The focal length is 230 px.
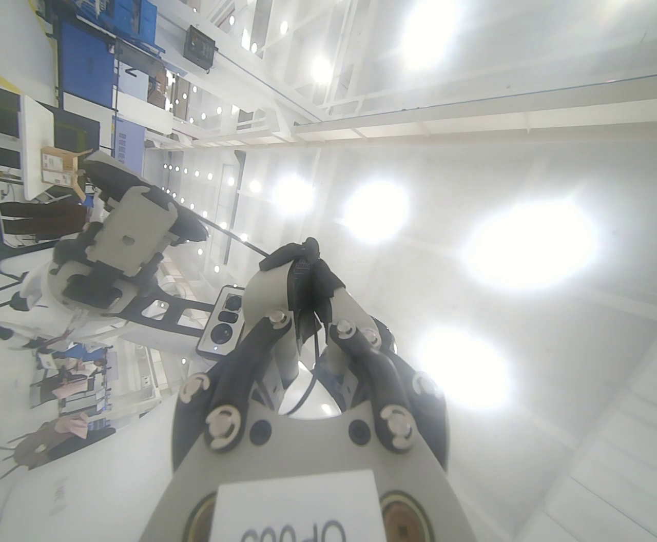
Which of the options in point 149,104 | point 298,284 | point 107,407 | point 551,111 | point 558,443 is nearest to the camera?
point 298,284

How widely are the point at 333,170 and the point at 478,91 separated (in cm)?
250.6

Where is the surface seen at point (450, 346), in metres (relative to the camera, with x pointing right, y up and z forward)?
(2.163, -1.245, 3.679)

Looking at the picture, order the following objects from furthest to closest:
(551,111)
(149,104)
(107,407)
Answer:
(149,104)
(107,407)
(551,111)

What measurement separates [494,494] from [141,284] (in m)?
5.511

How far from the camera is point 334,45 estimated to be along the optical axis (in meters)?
4.278

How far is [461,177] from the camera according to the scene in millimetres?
3411

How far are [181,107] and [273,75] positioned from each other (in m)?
2.523

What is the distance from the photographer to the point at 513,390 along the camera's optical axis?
328.8 cm

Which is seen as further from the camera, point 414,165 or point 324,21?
point 324,21

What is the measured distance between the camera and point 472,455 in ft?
11.769

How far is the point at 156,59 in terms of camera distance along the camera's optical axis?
165.06 inches

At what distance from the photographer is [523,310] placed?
3.120 metres

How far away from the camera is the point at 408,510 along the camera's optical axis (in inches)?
1.95

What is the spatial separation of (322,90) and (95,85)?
4.122 meters

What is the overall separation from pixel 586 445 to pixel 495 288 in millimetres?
2269

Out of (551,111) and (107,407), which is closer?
(551,111)

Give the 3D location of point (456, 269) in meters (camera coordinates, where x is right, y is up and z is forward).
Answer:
(2.169, -0.007, 3.539)

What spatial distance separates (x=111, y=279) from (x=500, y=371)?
4.537m

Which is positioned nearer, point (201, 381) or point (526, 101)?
point (201, 381)

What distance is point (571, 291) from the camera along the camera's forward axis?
9.174ft

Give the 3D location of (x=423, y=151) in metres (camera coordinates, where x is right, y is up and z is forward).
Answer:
(1.748, 1.916, 3.727)

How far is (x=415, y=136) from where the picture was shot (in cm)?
385.7
